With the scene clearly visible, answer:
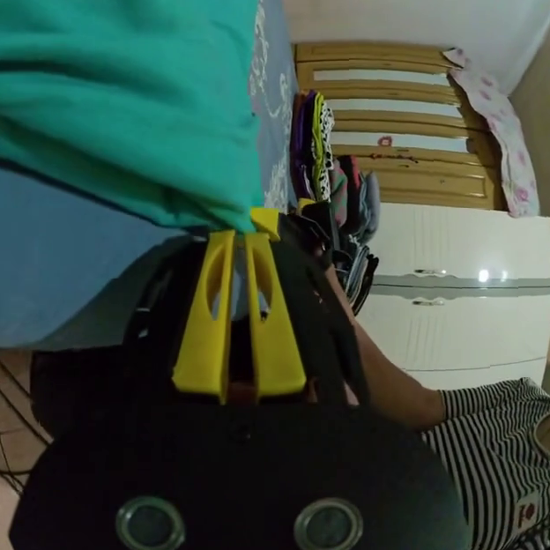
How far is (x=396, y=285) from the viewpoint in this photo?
1.864m

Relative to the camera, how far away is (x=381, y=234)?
192.9 centimetres

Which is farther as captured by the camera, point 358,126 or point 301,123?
point 358,126

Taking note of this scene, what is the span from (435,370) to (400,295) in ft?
2.287

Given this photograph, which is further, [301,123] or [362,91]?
[362,91]

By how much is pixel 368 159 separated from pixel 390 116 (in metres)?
0.586

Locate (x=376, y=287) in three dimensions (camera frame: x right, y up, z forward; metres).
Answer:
(0.805, -0.112, 1.890)

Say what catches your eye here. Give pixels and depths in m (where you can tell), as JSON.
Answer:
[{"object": "slatted wooden headboard", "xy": [395, 122], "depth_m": 2.033}, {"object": "striped shirt", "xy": [510, 448]}, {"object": "green long sleeve", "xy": [69, 42]}]

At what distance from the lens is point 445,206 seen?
1847mm

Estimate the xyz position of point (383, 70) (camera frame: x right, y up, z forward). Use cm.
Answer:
(133.9, 221.7, 205.4)

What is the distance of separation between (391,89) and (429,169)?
1016 millimetres

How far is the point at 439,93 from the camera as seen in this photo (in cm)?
191.1

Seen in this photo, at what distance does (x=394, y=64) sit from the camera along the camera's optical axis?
2010 millimetres

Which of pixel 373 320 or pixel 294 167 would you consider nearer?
pixel 294 167

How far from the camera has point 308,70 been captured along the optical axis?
7.374ft

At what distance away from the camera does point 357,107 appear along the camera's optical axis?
2121 mm

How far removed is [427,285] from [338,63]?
256.1cm

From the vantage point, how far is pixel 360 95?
211.8 cm
